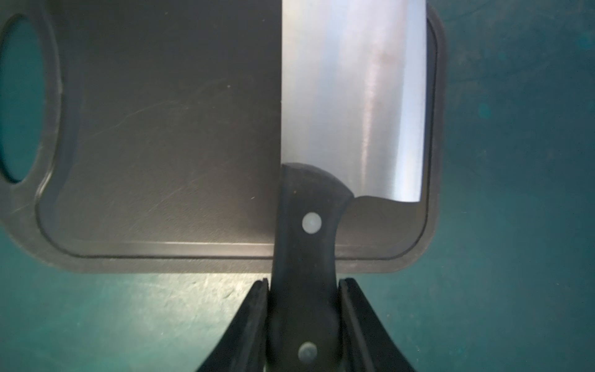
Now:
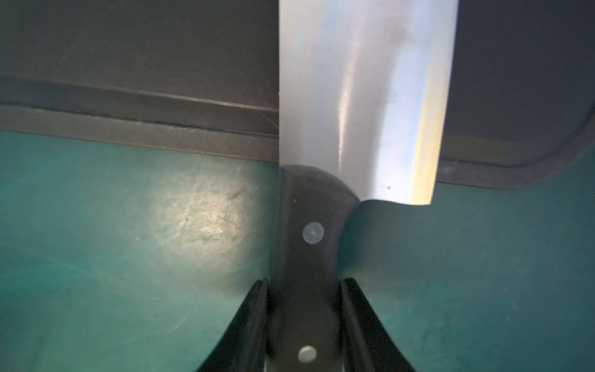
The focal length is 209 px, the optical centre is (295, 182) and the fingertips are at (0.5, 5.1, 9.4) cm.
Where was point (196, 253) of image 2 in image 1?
[201, 339]
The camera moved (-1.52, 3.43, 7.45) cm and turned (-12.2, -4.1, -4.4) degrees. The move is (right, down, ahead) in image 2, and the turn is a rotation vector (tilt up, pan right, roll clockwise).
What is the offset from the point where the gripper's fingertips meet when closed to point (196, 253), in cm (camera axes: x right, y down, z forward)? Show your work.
Same point in image 1: (201, 339)
Lens distortion: small
Corrected for the turn = (201, 339) rotated by (12.2, 4.1, 4.4) degrees = (220, 269)
Parallax in x = 220 - 196 = 24 px
Pixels from centre = 220 - 295 = -75 px
Depth = (focal length * move right - pixels from centre * move ahead) / parallax = (209 * (-1.52) - (-75) * 7.45) / 24 = (-317.68 - (-558.75)) / 24 = 241.07 / 24 = 10.0 cm
Right of the camera ~ -4.8 cm
Down from the camera ~ 3.2 cm
From the fingertips = (right, down, depth) - fingertips = (-4.8, 3.2, 10.0) - (0.5, 5.1, 9.4) = (-5.3, -1.9, 0.6) cm
If I closed now, would that point be between the fingertips? no
